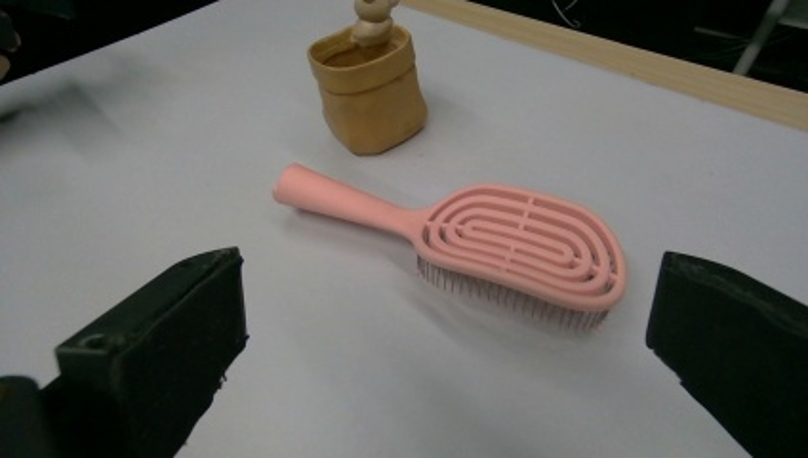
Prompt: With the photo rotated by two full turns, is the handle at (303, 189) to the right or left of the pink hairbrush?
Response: Left

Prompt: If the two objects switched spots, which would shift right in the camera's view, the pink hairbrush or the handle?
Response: The handle

